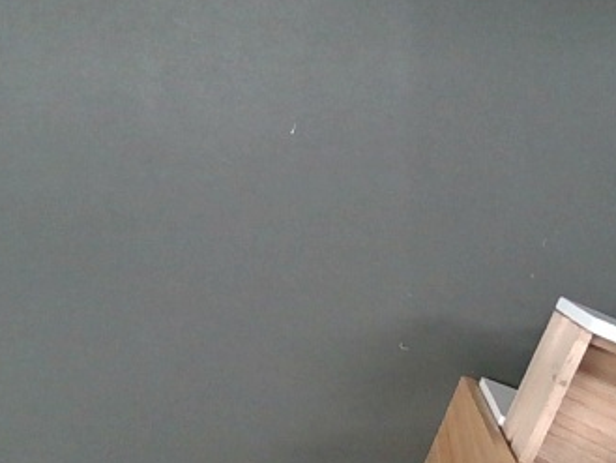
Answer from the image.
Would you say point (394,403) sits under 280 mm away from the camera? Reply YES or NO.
NO

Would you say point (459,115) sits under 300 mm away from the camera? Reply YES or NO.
NO

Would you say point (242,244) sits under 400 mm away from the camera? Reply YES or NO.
NO

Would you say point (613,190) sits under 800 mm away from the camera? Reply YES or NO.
YES

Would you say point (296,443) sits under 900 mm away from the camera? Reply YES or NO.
YES

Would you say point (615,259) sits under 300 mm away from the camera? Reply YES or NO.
NO

